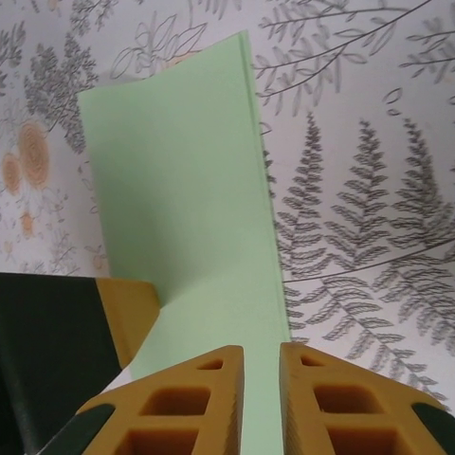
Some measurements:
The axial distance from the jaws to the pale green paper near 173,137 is 4 in.
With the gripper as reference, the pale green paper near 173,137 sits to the left.
